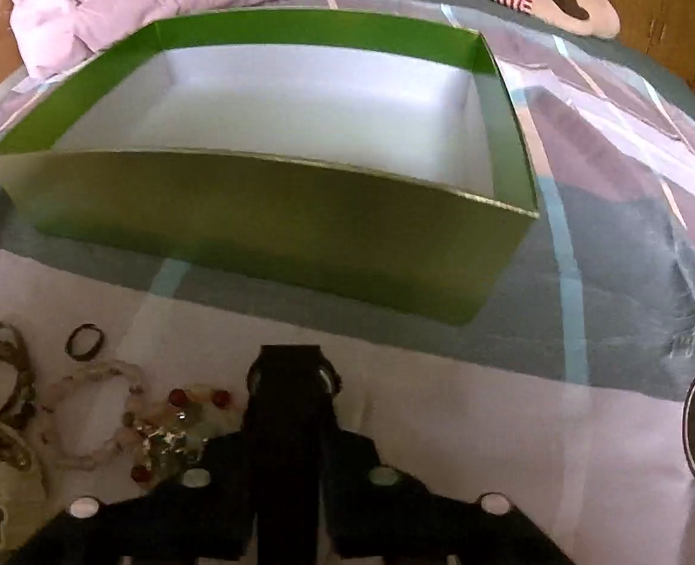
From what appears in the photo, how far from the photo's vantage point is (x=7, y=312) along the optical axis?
14.8cm

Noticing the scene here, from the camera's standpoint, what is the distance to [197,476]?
0.071 m

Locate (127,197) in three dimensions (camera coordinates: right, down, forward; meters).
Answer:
(-0.094, -0.040, 0.138)

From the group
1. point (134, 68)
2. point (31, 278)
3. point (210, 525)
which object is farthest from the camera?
point (134, 68)

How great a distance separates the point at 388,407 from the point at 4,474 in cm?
16.1

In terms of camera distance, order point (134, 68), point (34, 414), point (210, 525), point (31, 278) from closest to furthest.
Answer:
1. point (210, 525)
2. point (34, 414)
3. point (31, 278)
4. point (134, 68)

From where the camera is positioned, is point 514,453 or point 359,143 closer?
point 514,453

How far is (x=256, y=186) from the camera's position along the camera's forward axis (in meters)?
0.121

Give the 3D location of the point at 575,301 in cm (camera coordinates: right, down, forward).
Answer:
(12.6, 0.7, 17.5)

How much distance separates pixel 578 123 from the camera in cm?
25.5

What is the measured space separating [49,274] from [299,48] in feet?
0.810

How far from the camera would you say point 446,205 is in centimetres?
11.0

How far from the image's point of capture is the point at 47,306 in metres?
0.153

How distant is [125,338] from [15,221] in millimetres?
163

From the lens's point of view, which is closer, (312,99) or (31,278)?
(31,278)

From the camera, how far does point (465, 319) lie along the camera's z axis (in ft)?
0.524

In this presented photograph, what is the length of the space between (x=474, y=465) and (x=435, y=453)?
18 millimetres

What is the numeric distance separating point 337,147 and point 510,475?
0.675 ft

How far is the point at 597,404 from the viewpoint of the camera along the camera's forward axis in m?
0.143

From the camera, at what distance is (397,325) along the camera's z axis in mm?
161

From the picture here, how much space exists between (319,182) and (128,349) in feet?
0.375

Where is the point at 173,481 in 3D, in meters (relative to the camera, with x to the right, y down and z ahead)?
(-0.039, 0.046, 0.068)

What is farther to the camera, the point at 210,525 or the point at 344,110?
the point at 344,110
